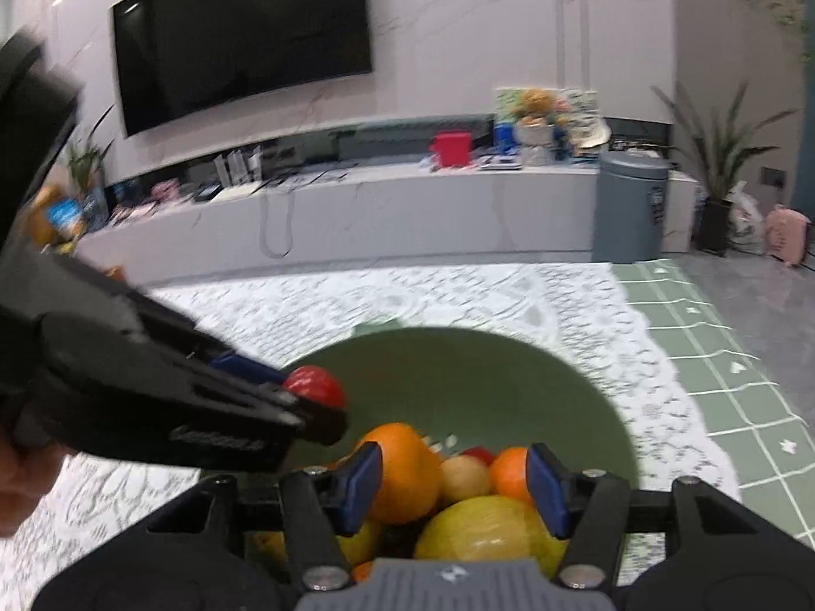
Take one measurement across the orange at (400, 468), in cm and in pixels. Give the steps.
Real span ≈ 4.5 cm
Edge pixels: (393, 423), (409, 522)
Span in pixels = √((409 − 393)² + (522 − 423)²) = 100 px
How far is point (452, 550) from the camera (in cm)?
16.6
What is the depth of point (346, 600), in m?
0.05
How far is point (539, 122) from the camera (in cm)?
145.0
